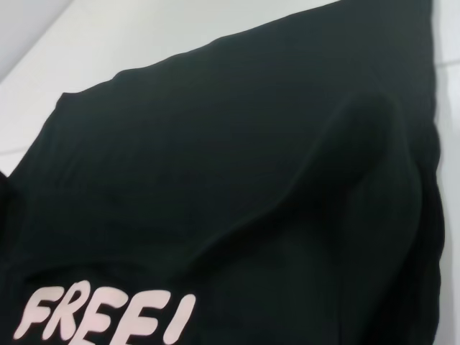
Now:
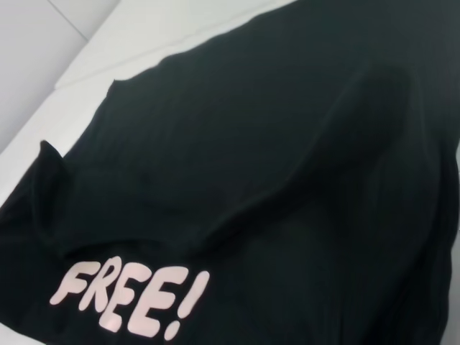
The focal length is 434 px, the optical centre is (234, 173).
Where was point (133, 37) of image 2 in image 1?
[36, 116]
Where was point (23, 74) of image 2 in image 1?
out of view
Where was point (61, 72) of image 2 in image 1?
out of view
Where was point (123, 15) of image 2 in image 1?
[29, 78]
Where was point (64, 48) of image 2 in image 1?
out of view
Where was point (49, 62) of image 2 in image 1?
out of view
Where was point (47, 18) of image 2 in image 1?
out of view
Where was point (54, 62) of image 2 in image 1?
out of view
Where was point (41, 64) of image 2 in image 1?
out of view
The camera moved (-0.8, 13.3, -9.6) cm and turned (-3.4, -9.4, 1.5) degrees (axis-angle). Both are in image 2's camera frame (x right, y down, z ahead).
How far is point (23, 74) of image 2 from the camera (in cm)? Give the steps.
Same point in image 1: out of view, so can't triangulate
Depth ≈ 97.9 cm
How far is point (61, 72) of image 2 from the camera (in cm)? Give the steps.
Same point in image 1: out of view, so can't triangulate
Depth ≈ 104.4 cm
